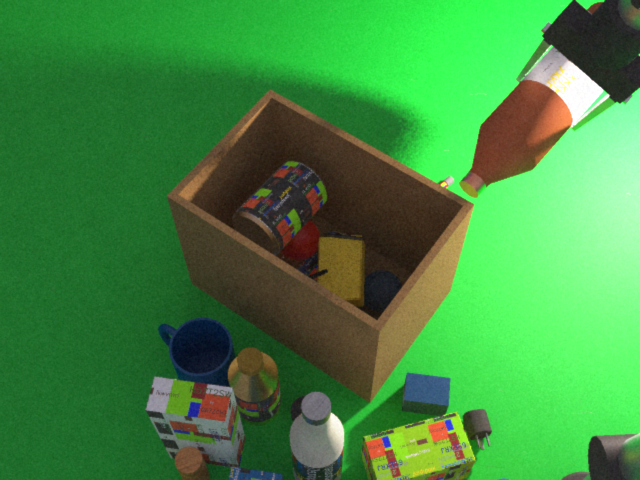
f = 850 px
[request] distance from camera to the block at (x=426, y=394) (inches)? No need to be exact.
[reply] About 42 inches.
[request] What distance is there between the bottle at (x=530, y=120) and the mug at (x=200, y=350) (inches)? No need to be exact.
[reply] About 20 inches.
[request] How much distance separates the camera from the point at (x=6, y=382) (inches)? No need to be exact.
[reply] About 44 inches.
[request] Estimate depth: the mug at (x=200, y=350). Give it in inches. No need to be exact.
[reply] About 44 inches.
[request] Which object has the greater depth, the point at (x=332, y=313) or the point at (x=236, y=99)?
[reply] The point at (x=236, y=99).
